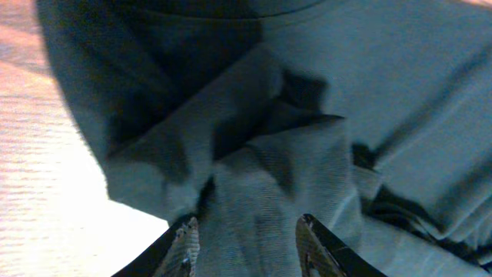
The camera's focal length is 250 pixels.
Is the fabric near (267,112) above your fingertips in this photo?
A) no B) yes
B) yes
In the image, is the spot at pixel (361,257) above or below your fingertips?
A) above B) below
B) below
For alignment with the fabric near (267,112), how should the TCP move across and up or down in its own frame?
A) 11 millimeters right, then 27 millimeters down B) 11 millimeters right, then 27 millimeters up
B) 11 millimeters right, then 27 millimeters up
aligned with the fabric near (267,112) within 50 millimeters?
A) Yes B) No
A) Yes
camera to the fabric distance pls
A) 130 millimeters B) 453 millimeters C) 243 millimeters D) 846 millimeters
A) 130 millimeters
